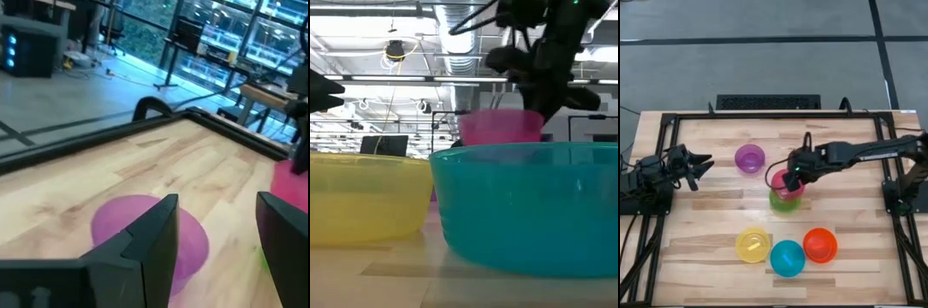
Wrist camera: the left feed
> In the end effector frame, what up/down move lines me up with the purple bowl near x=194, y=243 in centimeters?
Down by 14.0cm
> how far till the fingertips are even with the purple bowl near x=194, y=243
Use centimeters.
Approx. 16.0cm
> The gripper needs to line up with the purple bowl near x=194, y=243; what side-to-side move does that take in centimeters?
Left by 0.7cm
